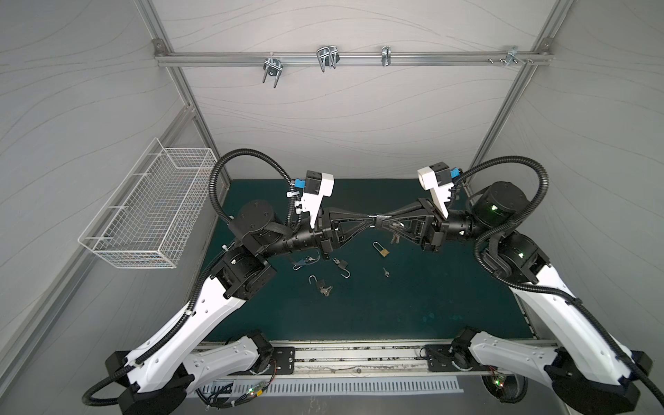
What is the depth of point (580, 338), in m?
0.387
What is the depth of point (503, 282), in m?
0.407
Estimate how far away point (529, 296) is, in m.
0.415
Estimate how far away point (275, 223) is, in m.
0.380
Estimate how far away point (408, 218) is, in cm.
44.6
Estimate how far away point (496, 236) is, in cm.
41.3
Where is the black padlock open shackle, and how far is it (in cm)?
(343, 264), 95.0 cm
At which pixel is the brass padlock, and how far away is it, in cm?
(384, 252), 98.0 cm
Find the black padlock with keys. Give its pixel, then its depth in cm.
(326, 290), 88.5 cm
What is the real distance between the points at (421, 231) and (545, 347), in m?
0.366
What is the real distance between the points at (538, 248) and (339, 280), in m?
0.625
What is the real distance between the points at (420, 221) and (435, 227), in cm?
3.2
